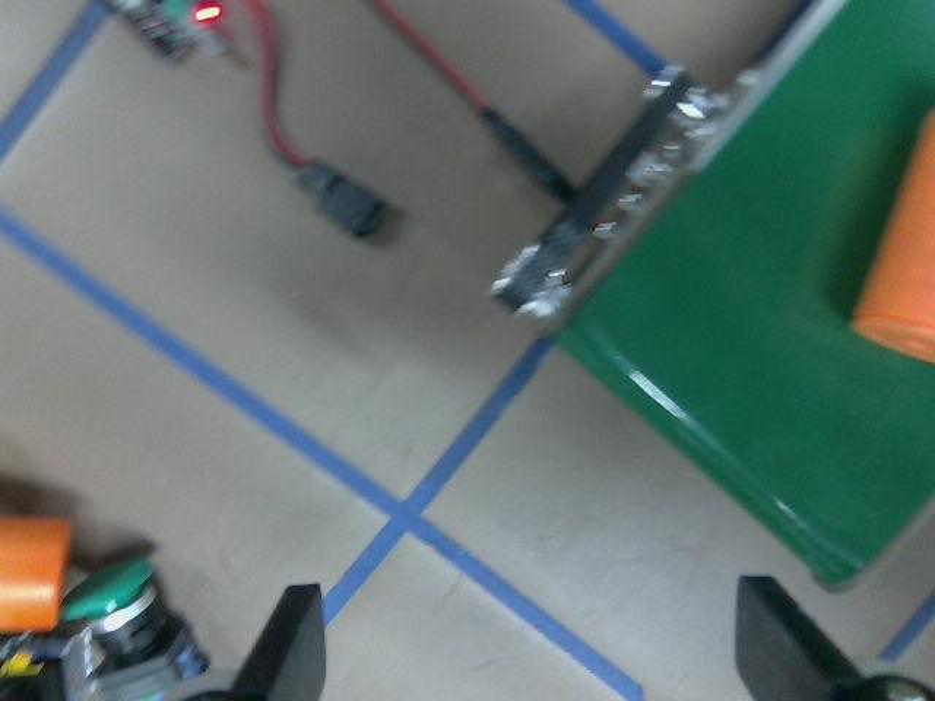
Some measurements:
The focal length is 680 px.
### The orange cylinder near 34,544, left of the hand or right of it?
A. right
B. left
B

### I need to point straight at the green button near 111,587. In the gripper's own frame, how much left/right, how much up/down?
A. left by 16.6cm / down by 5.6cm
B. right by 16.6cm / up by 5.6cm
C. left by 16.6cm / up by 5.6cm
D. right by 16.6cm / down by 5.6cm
A

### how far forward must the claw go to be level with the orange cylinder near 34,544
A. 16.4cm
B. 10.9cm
B

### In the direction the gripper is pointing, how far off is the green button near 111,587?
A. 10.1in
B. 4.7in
B

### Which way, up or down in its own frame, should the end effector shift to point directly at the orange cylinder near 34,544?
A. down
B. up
A

